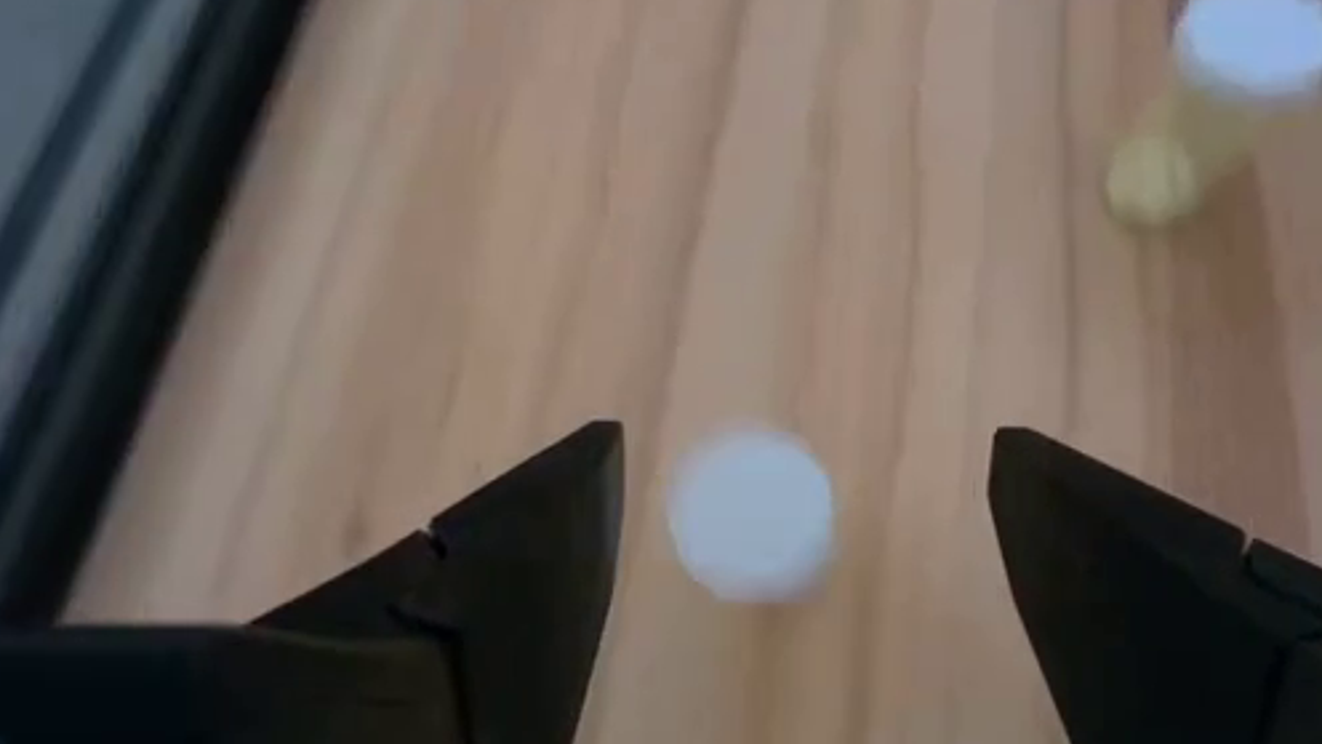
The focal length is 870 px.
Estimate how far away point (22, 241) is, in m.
0.228
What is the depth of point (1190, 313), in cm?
20.1
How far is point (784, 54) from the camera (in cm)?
23.7
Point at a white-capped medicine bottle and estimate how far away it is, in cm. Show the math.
Pixel: (750, 510)
Edge pixels: (667, 513), (835, 513)
Apparent size = 835 - 667 = 168 px
Real size: about 2.7 cm
Depth = focal length * real size / apparent size = 870 * 2.7 / 168 = 14.0 cm
